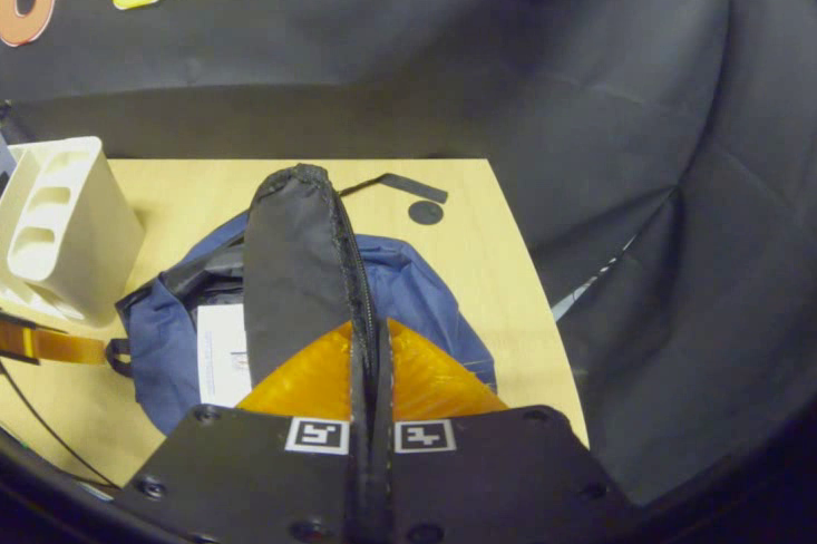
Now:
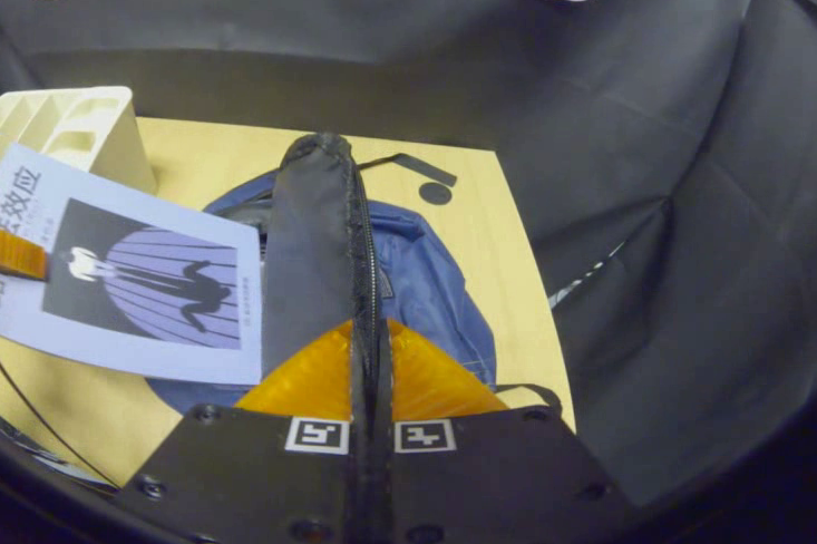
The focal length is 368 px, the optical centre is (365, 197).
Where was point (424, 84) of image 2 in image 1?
[401, 98]
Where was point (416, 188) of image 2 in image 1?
[405, 209]
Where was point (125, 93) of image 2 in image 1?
[95, 143]
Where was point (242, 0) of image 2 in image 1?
[202, 32]
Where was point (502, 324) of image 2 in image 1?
[503, 345]
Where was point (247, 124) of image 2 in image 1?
[228, 158]
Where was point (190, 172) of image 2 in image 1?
[175, 212]
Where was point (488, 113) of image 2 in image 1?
[475, 120]
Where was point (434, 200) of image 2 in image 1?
[424, 219]
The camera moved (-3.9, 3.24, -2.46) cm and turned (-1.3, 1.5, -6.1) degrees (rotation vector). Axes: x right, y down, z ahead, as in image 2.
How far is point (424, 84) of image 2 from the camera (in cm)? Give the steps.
Match in image 1: (401, 98)
Lens distortion: too large to triangulate
Estimated depth ~ 62.8 cm
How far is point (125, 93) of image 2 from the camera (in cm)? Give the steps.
Match in image 1: (95, 143)
Lens distortion: too large to triangulate
Estimated depth ~ 43.3 cm
